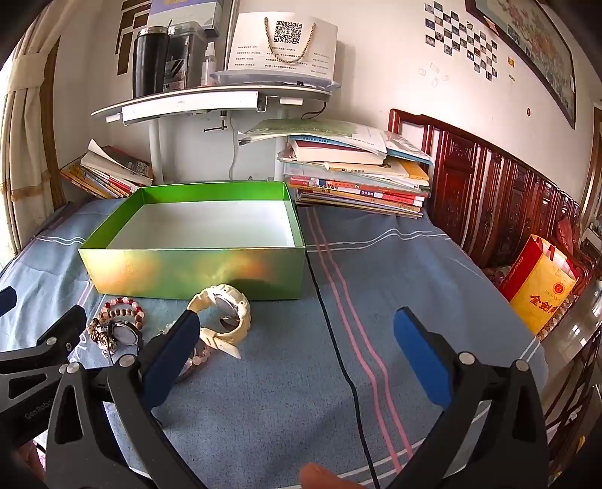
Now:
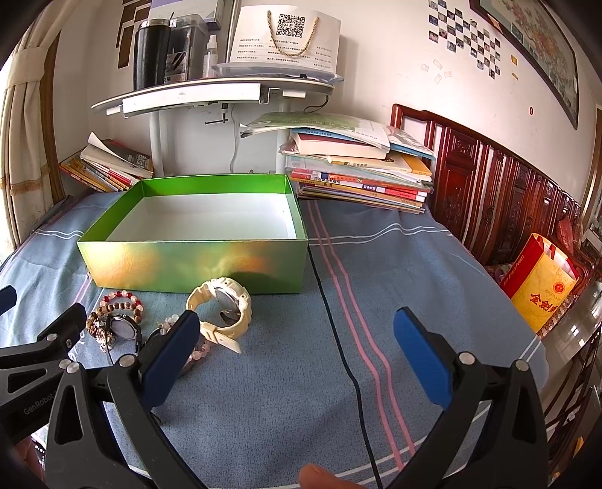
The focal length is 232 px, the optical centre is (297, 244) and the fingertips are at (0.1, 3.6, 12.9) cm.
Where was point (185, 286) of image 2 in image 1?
[185, 292]
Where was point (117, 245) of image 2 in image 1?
[118, 252]
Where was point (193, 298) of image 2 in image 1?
[193, 304]
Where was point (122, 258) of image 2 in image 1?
[123, 265]
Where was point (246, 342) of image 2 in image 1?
[245, 348]
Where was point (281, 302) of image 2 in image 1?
[280, 309]
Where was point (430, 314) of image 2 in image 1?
[429, 317]
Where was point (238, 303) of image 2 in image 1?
[237, 309]
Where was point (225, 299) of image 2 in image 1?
[225, 306]
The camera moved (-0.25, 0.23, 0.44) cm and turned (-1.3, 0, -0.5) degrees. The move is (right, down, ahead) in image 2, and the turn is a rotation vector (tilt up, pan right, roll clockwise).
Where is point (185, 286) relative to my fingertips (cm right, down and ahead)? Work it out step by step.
Match in image 1: (185, 292)
Lens distortion: too large to triangulate
Estimated depth ≈ 23.6 cm
Right of the camera ≈ -12.6 cm
Down from the camera ≈ 4.7 cm
Offset = (right, down, depth) − fingertips = (-12.6, 4.7, 23.6) − (0.1, 3.6, 12.9) = (-12.7, 1.1, 10.7) cm
Is that point where the fingertips would close? no
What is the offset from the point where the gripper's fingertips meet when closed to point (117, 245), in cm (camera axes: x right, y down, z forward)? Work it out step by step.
Match in image 1: (118, 252)
Lens distortion: too large to triangulate
Estimated depth ≈ 19.1 cm
Right of the camera ≈ -19.1 cm
Down from the camera ≈ 0.1 cm
Offset = (right, down, depth) − fingertips = (-19.1, 0.1, 19.1) − (0.1, 3.6, 12.9) = (-19.2, -3.5, 6.2) cm
Is that point where the fingertips would close? no
